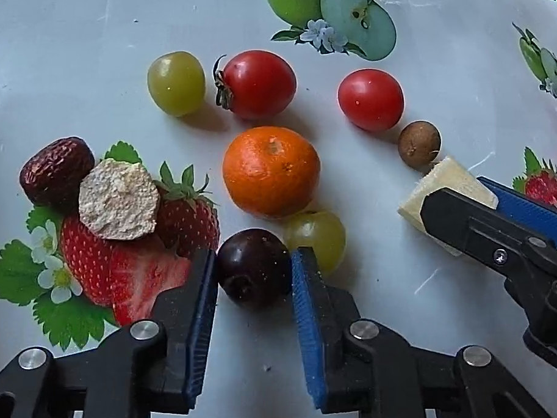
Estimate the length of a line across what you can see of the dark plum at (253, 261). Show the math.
True span ~ 2.7 cm
Edges: (253, 228), (253, 308)
Span in pixels = 308 - 228 = 80 px
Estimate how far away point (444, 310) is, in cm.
15.0
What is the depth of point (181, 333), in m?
0.079
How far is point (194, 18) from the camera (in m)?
0.176
